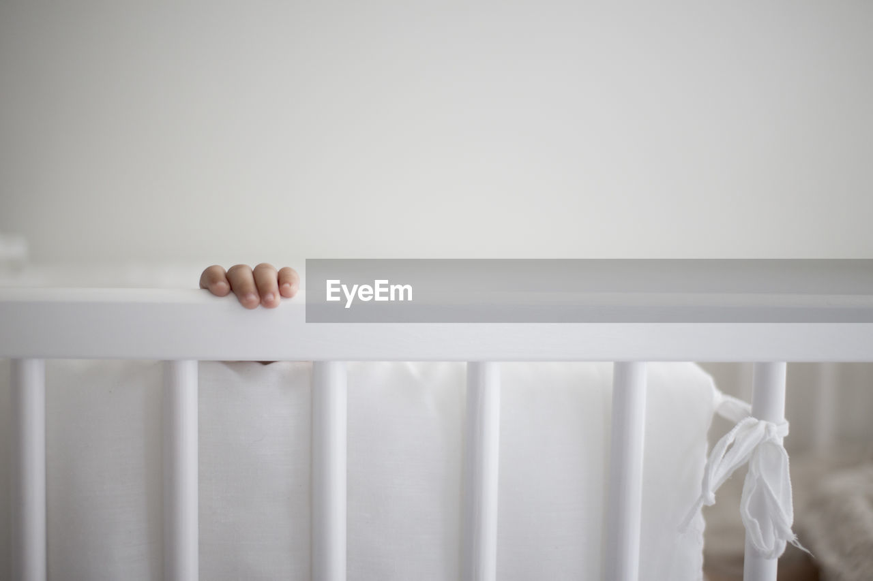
range the knotted fabric bow located at column 758, row 480 to the crib slat located at column 480, row 473: 146mm
lens-to-crib slat located at column 480, row 473 distance: 344mm
the knotted fabric bow breadth: 58mm
width across the crib slat located at column 480, row 473: 16mm
the vertical wooden slat located at column 329, row 471 aperture needed: 16mm
